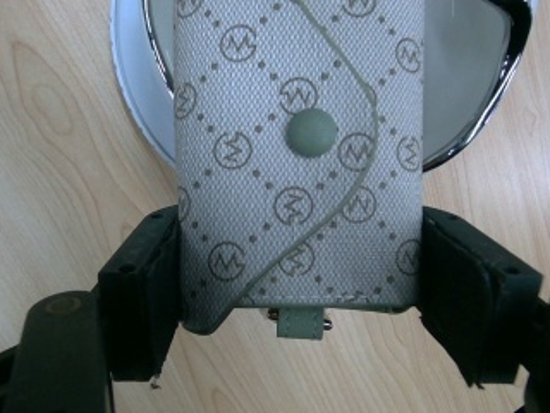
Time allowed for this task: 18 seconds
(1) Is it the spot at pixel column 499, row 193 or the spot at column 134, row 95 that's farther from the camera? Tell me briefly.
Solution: I'd go with the spot at pixel column 499, row 193.
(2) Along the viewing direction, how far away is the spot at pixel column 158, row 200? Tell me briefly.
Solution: Estimated at 7.8 in.
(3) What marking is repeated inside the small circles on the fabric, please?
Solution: A letter resembling an M or W
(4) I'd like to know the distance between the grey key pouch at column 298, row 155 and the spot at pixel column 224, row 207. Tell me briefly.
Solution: Estimated: 0.8 in.
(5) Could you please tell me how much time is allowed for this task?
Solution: 18 seconds
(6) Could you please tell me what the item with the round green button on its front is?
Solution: It appears to be a small pouch or wallet with a flap.
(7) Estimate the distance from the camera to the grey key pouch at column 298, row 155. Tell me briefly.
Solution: Approximately 3.2 in.
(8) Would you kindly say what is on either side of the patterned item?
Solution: A black gripper finger is on each side of it.
